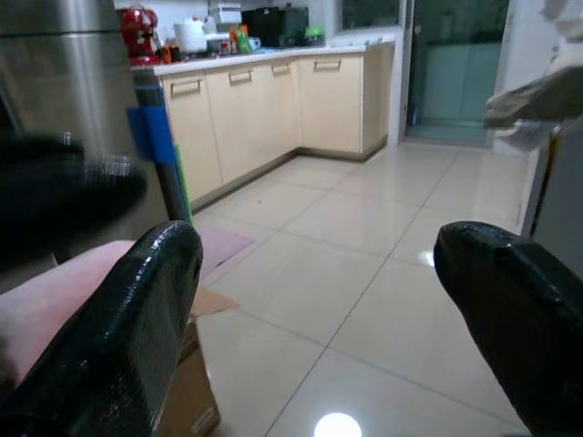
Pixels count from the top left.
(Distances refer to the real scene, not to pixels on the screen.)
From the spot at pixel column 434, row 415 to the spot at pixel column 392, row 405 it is 0.093 m.
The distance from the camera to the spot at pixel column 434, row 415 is 0.851 m.
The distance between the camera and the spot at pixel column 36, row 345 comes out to 0.577 m.
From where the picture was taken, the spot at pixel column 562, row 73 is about 0.594 m away.
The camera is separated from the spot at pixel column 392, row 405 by 0.882 m.
